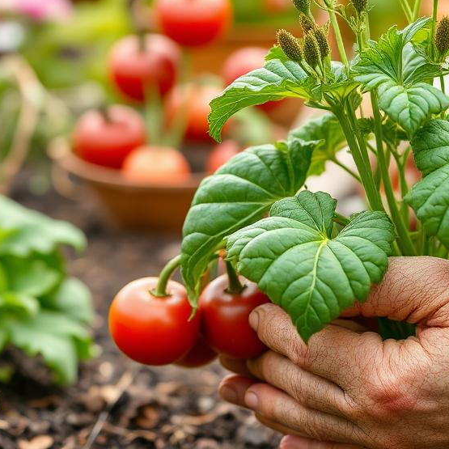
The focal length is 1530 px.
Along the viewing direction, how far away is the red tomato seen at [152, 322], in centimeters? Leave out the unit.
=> 120.5
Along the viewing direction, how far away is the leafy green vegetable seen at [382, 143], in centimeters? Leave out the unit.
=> 113.9
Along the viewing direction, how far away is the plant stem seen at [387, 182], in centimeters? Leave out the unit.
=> 114.2
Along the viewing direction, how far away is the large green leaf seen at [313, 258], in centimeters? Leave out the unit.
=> 104.0
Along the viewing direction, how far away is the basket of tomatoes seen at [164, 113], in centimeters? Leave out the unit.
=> 205.9
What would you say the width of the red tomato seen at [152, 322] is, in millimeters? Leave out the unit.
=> 70
